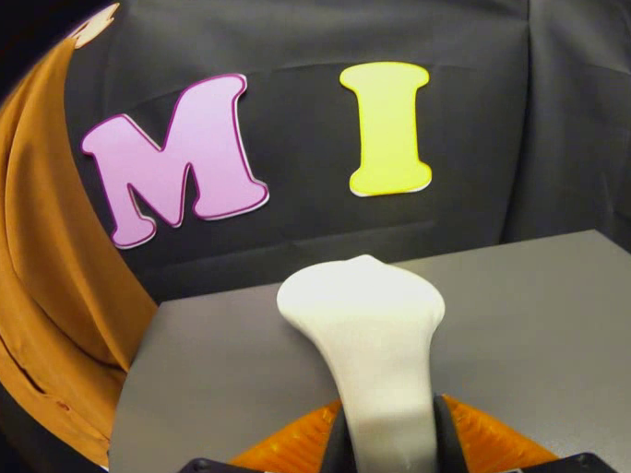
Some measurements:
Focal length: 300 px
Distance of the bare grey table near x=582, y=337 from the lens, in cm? 13.4 centimeters
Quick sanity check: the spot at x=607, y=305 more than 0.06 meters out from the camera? yes
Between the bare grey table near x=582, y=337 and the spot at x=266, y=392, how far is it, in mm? 218 millimeters
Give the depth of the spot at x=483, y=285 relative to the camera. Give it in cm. 19.9 centimeters
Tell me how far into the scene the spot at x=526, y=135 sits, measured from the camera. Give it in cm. 57.5 centimeters
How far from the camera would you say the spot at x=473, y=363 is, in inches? 5.7 inches
